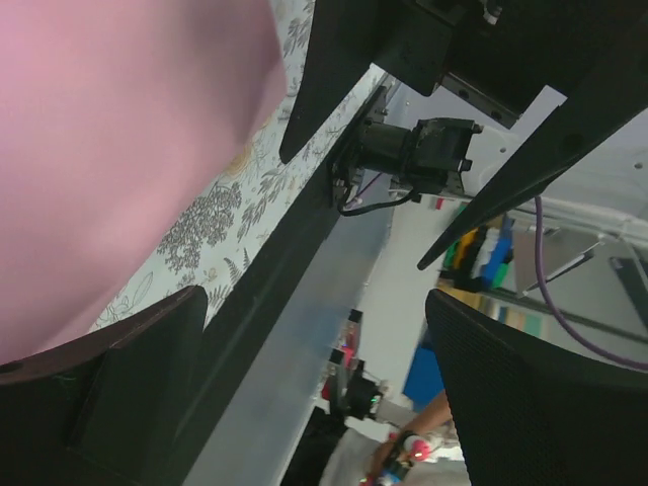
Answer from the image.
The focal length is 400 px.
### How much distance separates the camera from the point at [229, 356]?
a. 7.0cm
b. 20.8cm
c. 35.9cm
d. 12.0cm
c

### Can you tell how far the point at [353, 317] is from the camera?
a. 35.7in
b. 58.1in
a

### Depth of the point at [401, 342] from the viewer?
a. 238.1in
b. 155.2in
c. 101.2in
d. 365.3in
c

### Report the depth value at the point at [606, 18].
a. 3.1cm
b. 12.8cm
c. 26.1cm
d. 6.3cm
b

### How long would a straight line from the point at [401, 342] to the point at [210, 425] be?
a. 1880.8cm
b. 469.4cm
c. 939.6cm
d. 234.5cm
d

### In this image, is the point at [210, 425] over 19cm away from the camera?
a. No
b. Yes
b

